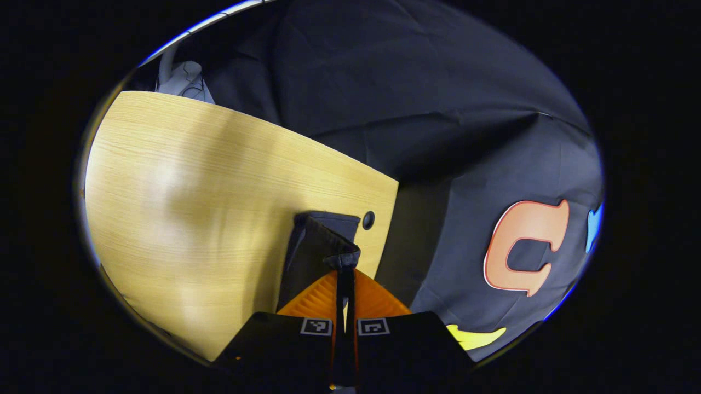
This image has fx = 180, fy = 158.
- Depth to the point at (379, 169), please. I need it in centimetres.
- 67.1 centimetres
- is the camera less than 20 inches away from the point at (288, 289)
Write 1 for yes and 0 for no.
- 1
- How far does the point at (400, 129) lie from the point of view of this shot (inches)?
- 21.8 inches
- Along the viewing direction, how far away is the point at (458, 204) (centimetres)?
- 43.3 centimetres
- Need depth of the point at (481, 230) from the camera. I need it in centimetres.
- 37.6 centimetres
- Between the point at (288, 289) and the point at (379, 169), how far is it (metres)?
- 0.563 metres
